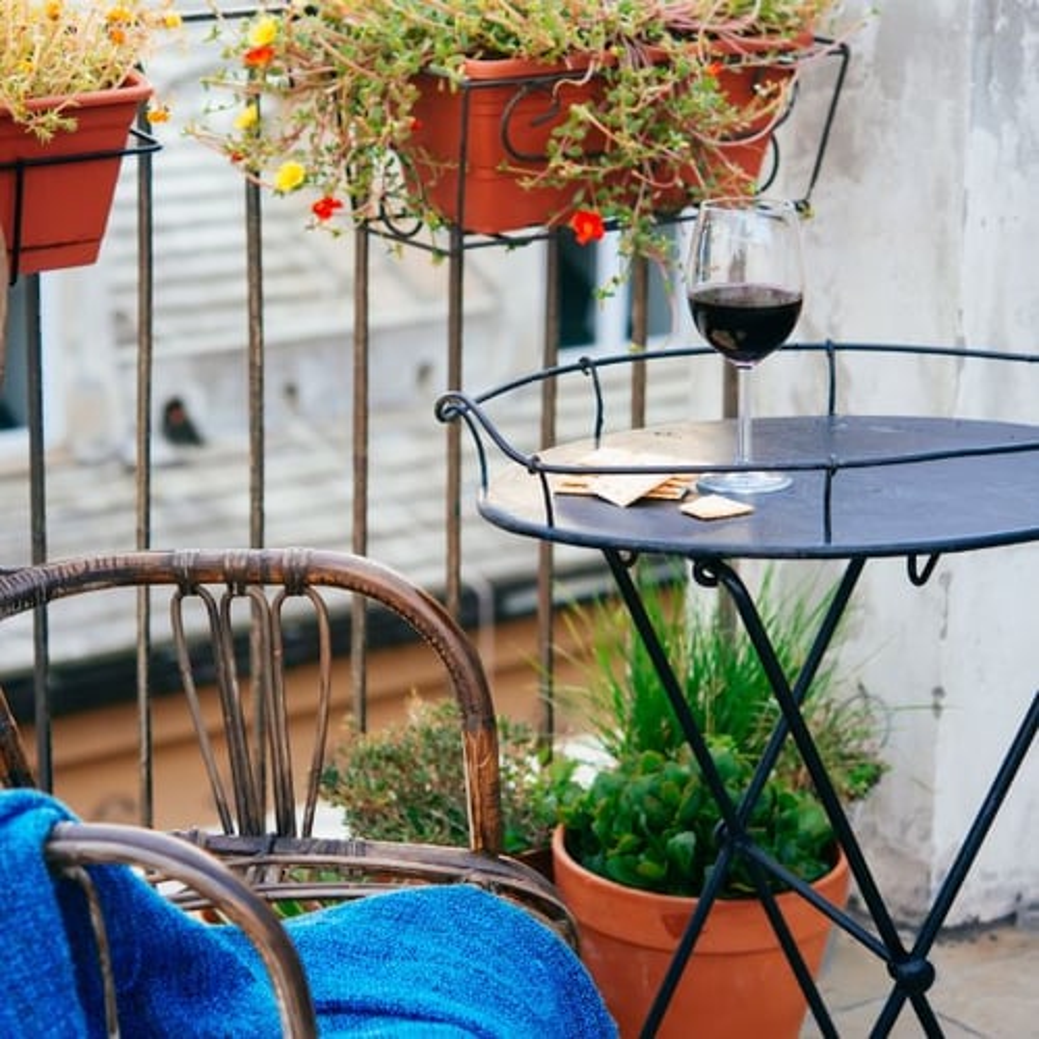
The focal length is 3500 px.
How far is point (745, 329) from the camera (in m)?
2.967
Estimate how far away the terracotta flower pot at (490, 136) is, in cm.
363.2
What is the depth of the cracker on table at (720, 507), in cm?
285.1
